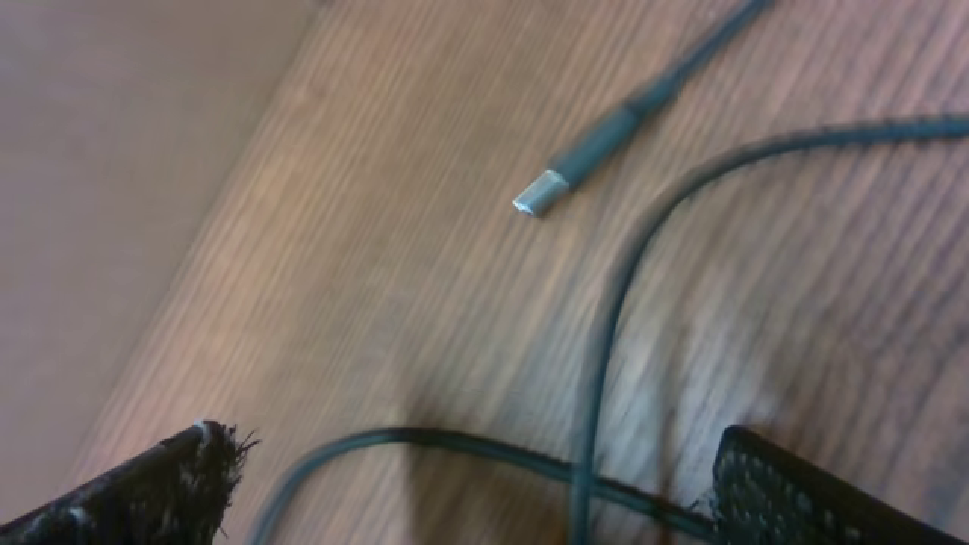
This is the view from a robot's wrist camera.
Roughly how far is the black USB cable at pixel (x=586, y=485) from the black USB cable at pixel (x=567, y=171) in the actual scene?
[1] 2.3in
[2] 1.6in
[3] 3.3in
3
